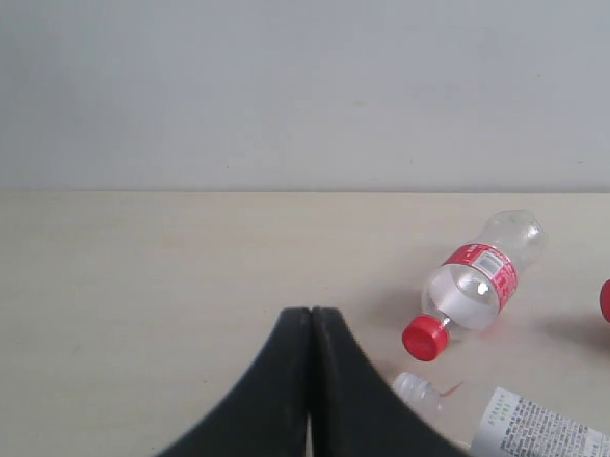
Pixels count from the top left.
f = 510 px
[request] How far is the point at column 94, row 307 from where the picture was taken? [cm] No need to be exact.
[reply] Roughly 47 cm
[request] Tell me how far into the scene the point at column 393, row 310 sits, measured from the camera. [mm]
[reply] Roughly 481 mm
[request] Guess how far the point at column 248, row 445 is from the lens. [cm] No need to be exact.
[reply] Roughly 7 cm
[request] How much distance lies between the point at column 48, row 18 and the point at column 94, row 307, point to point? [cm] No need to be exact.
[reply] Roughly 34 cm
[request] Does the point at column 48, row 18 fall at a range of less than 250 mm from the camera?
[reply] No
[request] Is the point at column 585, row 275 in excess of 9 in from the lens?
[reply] Yes
